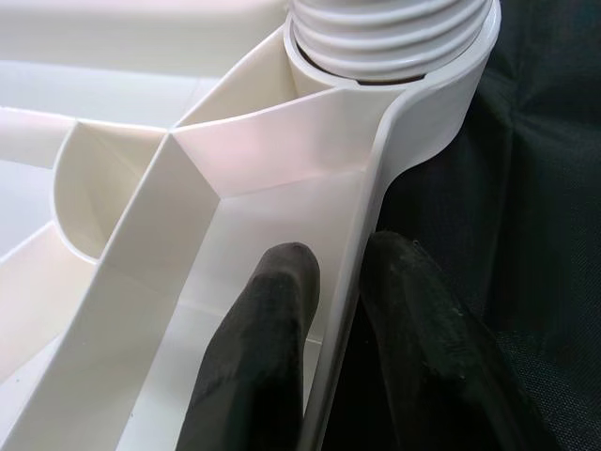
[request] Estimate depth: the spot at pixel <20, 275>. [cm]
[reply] Around 13.0 cm.
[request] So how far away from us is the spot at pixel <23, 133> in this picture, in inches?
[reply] Around 6.4 in.
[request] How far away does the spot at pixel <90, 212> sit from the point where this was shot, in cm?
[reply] Around 13.0 cm.
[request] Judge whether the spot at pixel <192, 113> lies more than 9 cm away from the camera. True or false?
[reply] True.
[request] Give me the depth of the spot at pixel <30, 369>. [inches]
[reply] Around 5.4 in.
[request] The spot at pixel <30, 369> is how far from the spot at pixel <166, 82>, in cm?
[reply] Around 13.5 cm.
